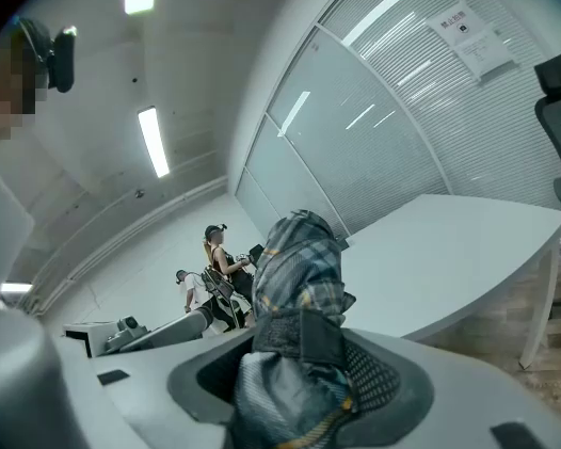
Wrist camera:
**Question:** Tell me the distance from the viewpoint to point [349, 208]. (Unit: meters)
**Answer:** 1.548 m

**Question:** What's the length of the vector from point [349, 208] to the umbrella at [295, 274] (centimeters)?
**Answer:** 162.2 cm

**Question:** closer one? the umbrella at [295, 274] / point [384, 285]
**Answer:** the umbrella at [295, 274]

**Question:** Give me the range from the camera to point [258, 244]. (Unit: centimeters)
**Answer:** 357.1 cm

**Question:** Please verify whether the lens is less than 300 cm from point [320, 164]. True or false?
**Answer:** true

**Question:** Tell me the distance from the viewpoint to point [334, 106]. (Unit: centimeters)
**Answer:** 115.9 cm

